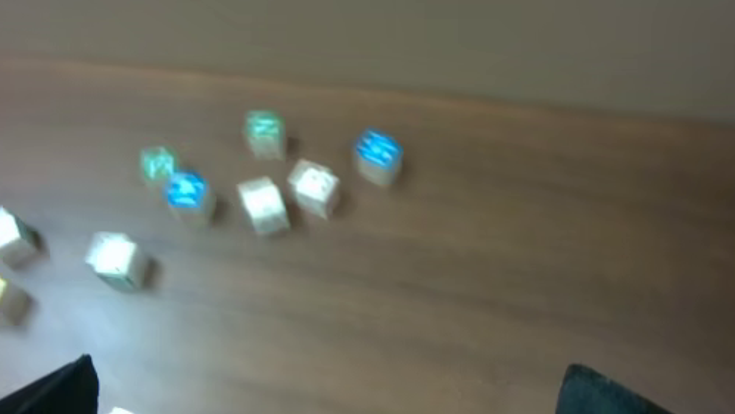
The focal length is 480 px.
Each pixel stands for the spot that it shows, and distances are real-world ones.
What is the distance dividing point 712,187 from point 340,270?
1.116 feet

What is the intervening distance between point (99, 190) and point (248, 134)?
157mm

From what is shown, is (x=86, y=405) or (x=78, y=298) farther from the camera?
(x=78, y=298)

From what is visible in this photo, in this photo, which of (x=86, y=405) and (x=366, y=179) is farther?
(x=366, y=179)

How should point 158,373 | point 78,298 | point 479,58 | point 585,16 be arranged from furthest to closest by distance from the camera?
point 479,58 → point 585,16 → point 78,298 → point 158,373

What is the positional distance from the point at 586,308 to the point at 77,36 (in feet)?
1.992

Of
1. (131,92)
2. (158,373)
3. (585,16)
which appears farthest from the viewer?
(131,92)

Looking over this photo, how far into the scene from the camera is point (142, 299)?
39.0 centimetres

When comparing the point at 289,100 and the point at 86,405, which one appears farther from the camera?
the point at 289,100

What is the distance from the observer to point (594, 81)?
48.2 centimetres

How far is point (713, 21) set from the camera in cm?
41.2

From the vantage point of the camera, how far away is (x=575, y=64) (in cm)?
46.8

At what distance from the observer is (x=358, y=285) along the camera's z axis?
0.398m

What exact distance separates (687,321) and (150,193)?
0.470 metres

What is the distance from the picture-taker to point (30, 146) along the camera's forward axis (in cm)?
47.7

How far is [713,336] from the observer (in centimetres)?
38.0

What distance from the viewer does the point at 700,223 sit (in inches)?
16.96

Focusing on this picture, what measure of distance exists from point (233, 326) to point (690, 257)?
38.0 centimetres

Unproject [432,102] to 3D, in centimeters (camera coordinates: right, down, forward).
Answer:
(6.6, -10.9, 50.5)

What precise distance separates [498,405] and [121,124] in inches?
17.68

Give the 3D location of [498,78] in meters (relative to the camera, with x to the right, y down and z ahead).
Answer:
(0.132, -0.130, 0.497)

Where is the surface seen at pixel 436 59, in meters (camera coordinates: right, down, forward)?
(0.069, -0.148, 0.490)

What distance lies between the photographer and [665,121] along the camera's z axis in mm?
490
